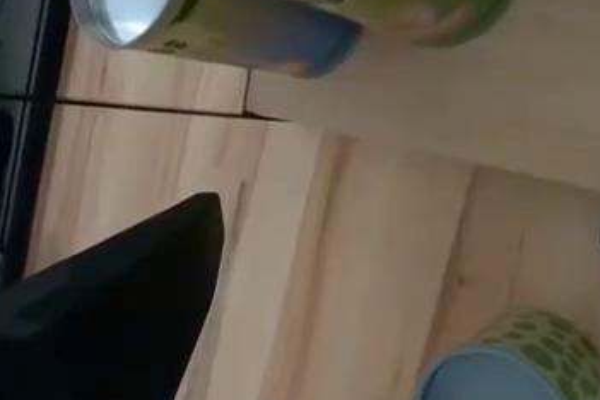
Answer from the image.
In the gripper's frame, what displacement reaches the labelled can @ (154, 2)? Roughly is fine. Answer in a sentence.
The gripper should go 8 cm to the left, 3 cm up and 8 cm forward.
